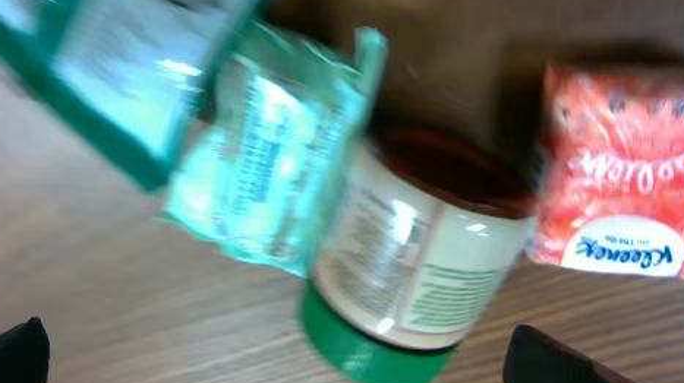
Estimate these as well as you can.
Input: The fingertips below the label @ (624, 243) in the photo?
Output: yes
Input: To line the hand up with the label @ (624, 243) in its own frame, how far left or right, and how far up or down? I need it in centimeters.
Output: right: 12.3 cm, down: 2.0 cm
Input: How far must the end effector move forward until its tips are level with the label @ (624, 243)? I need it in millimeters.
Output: 70 mm
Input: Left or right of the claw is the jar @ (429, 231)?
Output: right
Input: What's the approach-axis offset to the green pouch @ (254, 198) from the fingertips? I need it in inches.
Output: 3.7 in
